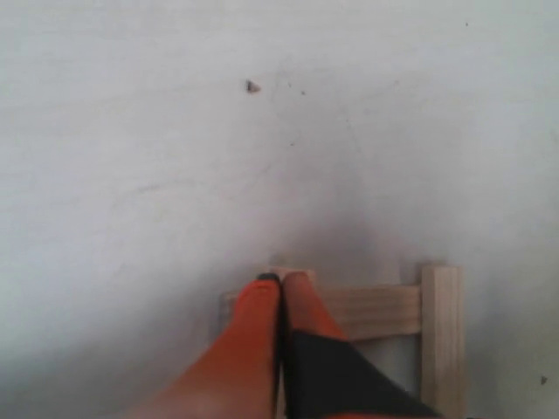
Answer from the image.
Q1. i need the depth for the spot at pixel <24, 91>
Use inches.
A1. around 4.2 inches

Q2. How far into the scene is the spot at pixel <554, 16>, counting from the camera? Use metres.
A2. around 0.249 metres

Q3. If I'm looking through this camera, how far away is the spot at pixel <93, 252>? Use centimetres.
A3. around 11.2 centimetres

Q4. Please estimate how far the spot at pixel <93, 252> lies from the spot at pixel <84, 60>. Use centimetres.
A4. around 5.1 centimetres

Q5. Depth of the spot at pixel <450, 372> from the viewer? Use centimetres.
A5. around 16.8 centimetres

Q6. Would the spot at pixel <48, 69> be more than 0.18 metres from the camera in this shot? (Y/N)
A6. N

